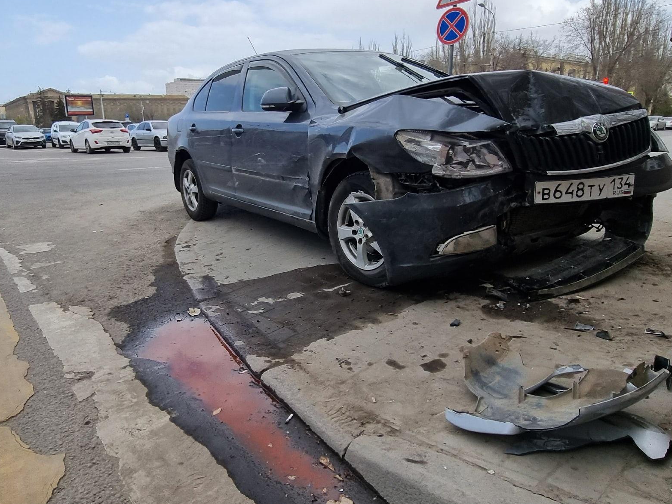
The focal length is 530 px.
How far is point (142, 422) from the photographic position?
229cm

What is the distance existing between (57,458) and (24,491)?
18 cm

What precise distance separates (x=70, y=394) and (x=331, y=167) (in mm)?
2115

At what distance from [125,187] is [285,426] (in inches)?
353

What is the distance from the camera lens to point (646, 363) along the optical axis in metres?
2.28

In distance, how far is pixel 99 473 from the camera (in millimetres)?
1955

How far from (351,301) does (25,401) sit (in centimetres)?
188

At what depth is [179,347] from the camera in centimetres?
302

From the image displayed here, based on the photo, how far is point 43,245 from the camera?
5.37 metres

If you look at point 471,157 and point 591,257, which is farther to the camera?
point 591,257

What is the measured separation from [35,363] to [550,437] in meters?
2.54

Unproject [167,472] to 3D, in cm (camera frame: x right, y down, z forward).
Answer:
(-65, 84, 198)

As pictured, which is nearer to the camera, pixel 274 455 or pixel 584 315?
pixel 274 455

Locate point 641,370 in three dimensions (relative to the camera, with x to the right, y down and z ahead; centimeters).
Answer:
(105, 41, 199)

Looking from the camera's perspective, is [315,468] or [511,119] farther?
[511,119]

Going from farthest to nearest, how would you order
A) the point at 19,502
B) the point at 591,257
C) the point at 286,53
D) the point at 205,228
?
the point at 205,228, the point at 286,53, the point at 591,257, the point at 19,502

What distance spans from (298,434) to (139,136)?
28272 mm

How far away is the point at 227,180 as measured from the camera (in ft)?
16.9

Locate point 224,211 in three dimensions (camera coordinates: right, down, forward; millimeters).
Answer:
(-1463, -532, 6693)

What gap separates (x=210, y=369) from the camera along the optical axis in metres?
2.76

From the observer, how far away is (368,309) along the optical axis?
321cm

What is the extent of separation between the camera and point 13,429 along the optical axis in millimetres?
2208

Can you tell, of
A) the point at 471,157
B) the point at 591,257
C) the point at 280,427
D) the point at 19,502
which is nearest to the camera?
the point at 19,502
